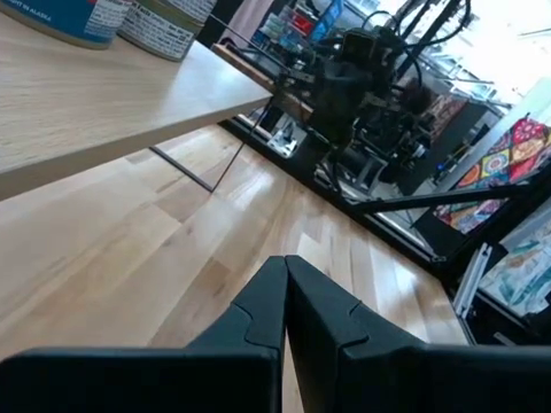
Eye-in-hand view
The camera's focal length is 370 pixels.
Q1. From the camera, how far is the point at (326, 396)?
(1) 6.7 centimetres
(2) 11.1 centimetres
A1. 1

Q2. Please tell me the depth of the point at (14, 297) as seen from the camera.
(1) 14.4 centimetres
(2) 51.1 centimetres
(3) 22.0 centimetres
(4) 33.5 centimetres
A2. 3

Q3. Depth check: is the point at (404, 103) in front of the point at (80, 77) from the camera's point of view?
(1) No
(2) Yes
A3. 1

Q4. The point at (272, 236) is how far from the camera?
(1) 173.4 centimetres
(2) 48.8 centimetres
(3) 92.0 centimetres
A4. 2

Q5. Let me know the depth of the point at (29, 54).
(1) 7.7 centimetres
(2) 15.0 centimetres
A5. 2

